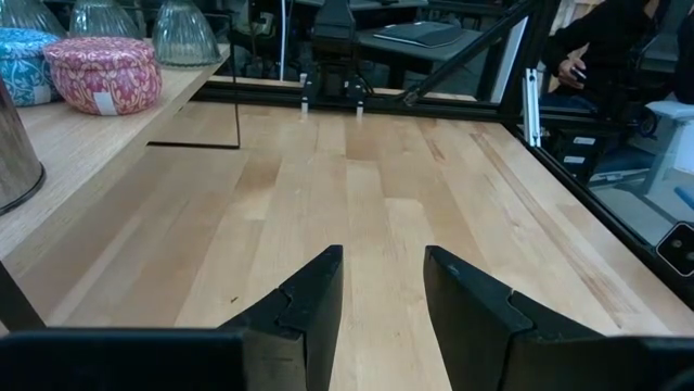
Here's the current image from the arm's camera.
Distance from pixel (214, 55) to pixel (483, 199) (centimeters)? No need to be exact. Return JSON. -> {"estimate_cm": 37}
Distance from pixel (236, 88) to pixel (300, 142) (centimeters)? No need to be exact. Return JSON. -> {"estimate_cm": 23}
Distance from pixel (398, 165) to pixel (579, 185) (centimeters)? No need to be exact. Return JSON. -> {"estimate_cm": 27}
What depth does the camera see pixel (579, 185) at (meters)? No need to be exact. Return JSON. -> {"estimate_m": 0.52}
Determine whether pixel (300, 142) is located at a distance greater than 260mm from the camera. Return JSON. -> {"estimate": true}
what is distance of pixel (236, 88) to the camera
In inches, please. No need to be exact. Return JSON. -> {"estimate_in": 27}
